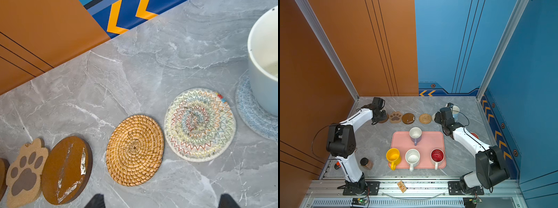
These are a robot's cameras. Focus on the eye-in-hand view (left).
I want to know the distance between the gripper fingertips and the scuffed brown disc @ (67, 170). Report lengths in centimeters. Digits only. 28.8
how far do the fingers have to go forward to get to the rattan round @ (135, 149)
Report lengths in centimeters. Digits only. 16.4
Along the approach axis, how far is the paw coaster @ (26, 173) ahead of the jaws (centimeters)? Digits only. 20.3
Give the horizontal offset in the image from the fingertips to the cream round @ (199, 125). Report lengths in centimeters. Digits only. Positive means right. +5.5
Would you say the blue-grey coaster @ (260, 123) is less than 8 centimeters from the gripper's fingertips? No
Forward distance along the tool axis, fingertips to the cream round @ (199, 125) (centimeters)? Digits only. 15.6
